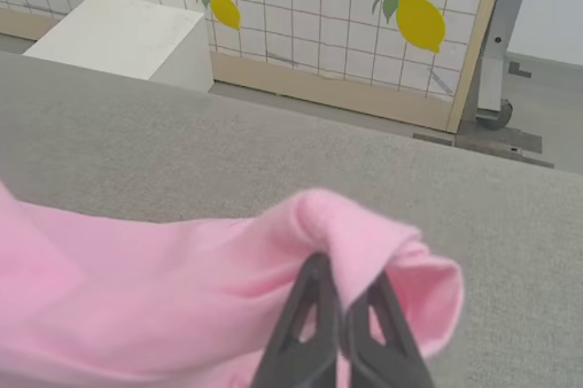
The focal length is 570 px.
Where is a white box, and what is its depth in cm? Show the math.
Pixel: (130, 38)
Opposite edges: (57, 23), (209, 54)
Span in pixels = sqrt((209 - 57)**2 + (54 - 23)**2) = 155 px
Physical span ~ 25.5 cm
Distance = focal length * physical span / span in pixels = 570 * 25.5 / 155 = 93.8 cm
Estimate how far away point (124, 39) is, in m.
0.926
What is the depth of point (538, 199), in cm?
43.1
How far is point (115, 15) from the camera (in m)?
0.976
